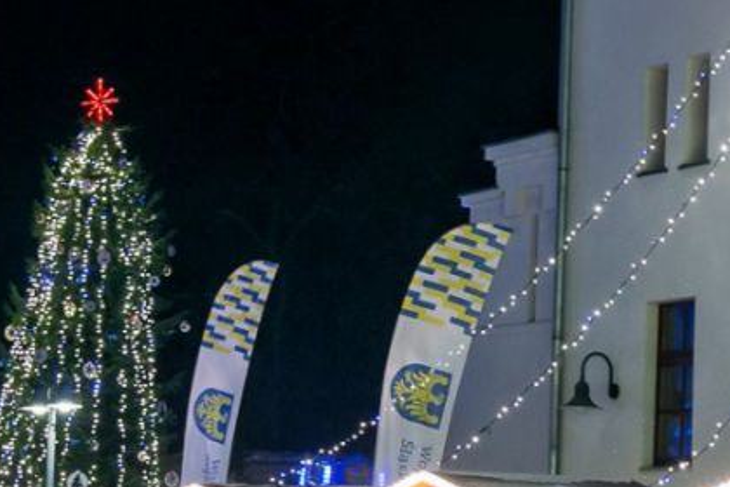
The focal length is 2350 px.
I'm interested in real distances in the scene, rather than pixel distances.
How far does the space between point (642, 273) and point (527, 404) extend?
3179 millimetres

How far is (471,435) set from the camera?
1235 inches

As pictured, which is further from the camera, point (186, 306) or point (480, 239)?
point (186, 306)

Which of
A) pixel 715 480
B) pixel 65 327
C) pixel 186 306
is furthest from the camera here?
pixel 186 306

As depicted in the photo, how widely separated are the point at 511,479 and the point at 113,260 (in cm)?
2148

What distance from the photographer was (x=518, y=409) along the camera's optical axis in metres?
30.2

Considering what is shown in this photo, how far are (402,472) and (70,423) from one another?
18603mm

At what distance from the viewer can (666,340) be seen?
27636 millimetres

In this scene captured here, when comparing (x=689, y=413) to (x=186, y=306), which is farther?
(x=186, y=306)

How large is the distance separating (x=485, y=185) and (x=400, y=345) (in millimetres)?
31035

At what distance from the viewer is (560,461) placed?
95.1 ft

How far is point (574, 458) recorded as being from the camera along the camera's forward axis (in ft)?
94.1

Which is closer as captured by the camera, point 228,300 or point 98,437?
point 228,300

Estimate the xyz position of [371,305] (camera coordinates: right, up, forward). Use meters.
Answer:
(0.15, -1.48, 56.22)

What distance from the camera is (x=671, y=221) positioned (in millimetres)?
27230

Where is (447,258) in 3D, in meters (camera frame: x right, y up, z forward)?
(0.93, -0.17, 26.33)

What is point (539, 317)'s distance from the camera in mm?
29965

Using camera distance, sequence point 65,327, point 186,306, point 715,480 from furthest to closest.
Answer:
point 186,306, point 65,327, point 715,480

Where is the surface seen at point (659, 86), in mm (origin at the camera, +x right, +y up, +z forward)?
(3492, 1864, 27747)

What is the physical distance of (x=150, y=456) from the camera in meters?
43.6

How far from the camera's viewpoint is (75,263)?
42.7 m

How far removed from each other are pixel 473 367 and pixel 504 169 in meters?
2.72

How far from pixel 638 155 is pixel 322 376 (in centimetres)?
2983
